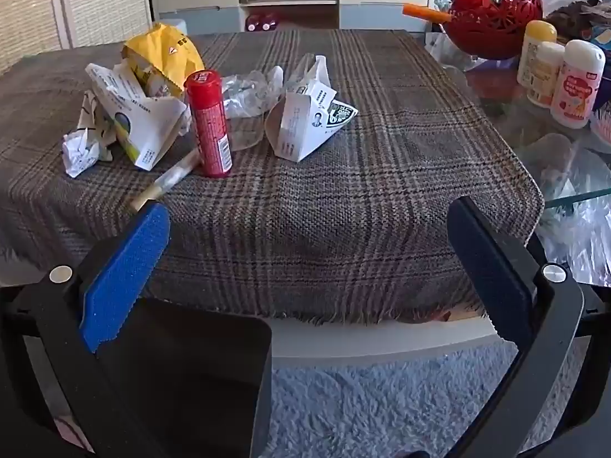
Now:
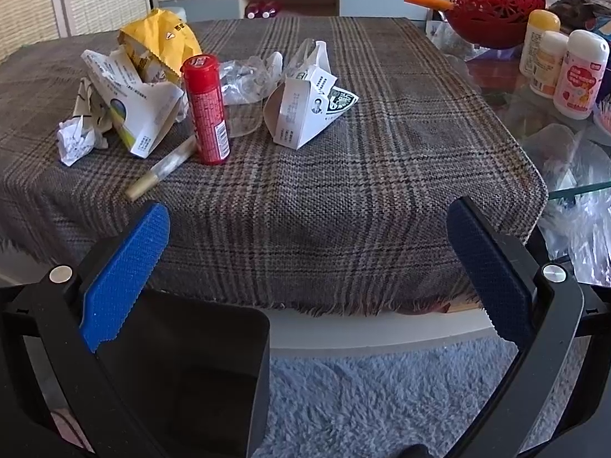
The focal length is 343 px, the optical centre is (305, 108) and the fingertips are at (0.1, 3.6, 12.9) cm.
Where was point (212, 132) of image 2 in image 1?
[215, 146]
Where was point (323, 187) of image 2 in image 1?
[323, 199]
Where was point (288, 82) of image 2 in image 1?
[289, 96]
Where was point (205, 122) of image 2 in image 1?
[208, 136]
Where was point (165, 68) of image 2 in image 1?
[168, 82]
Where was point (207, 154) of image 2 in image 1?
[210, 168]
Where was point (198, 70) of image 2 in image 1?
[201, 85]
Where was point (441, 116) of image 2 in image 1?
[439, 128]
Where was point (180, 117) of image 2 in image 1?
[183, 130]
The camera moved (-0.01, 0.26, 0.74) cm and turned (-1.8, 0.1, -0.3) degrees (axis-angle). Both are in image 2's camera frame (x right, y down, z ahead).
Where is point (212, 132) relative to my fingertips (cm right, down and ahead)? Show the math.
Match in image 1: (215, 146)
Lens distortion: small
With the camera's turn undone = (215, 146) rotated by (1.8, -0.1, 0.3) degrees = (214, 135)
Shift in y = 135 − 132 = 3 px, too small to triangulate
Depth ≈ 27.0 cm
Right of the camera ≈ -7.6 cm
Down from the camera ≈ 1.9 cm
From the fingertips = (right, down, depth) − fingertips = (-7.6, 1.9, 27.0) − (0.1, 3.6, 12.9) = (-7.7, -1.7, 14.1) cm
Between the fingers? no
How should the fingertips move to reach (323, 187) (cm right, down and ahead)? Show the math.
Match in image 1: (323, 199)
Lens distortion: small
With the camera's turn undone = (323, 199) rotated by (1.8, -0.1, 0.3) degrees = (322, 188)
Shift in x = 322 − 323 = -1 px, too small to triangulate
Depth ≈ 26.0 cm
Right of the camera = (x − centre x) × depth / focal length = (323 − 305) × 26.0 / 343 = 1.4 cm
Down from the camera = (y − centre y) × depth / focal length = (187 − 108) × 26.0 / 343 = 6.0 cm
From the fingertips = (right, down, depth) − fingertips = (1.4, 6.0, 26.0) − (0.1, 3.6, 12.9) = (1.3, 2.4, 13.1) cm
Between the fingers? no
